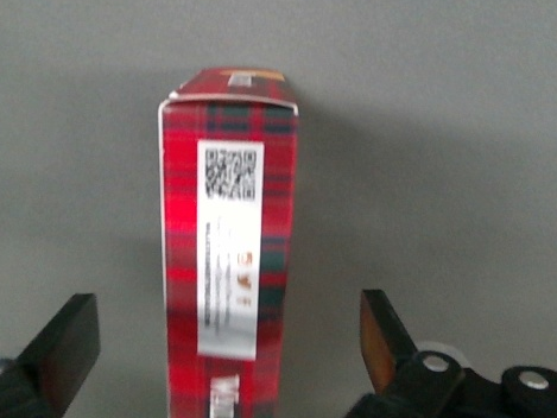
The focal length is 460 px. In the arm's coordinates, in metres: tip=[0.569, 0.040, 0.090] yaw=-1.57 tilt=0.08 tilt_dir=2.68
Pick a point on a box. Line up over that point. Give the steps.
Box: at (229, 248)
Spot straight below the gripper: (225, 294)
Offset right in the image ≈ 0.003 m
Offset up in the image ≈ 0.023 m
Image right, in the arm's axes = (cos(yaw), sin(yaw)) = (cos(-1.57), sin(-1.57)) = (0.001, -1.000)
Image up, in the arm's axes = (-sin(yaw), cos(yaw)) = (1.000, 0.001)
Move = offset right · image right + offset up · image up = 0.003 · (0.001, -1.000) + 0.023 · (1.000, 0.001) = (0.023, -0.003) m
Target = tip + move = (0.569, 0.040) + (0.023, -0.003) = (0.592, 0.037) m
Length of the move = √(0.023² + (-0.003)²) = 0.023 m
Lined up before moving (within 0.02 m)? 0.023 ≥ 0.02, so no
